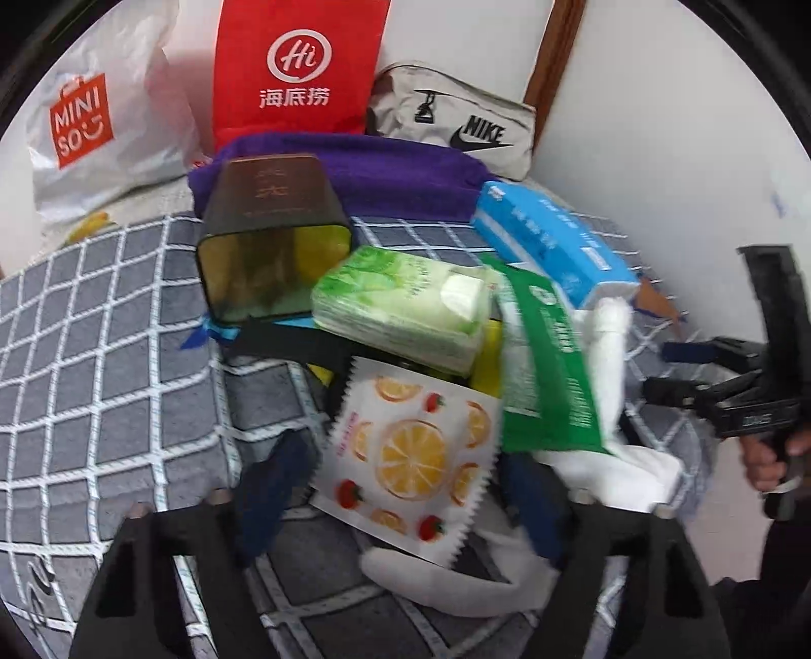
1. If the image were flipped vertically, which would be further left, the green packet near (553,375) or the pale green wipes pack?
the pale green wipes pack
2. Setting something down next to the orange-print sachet near (411,456) but not between the green packet near (553,375) and the orange-print sachet near (411,456), which side of the orange-print sachet near (411,456) should it go, right or left?
left
3. Does the dark tin box near (269,239) appear somewhere other than left of the photo's centre?
no
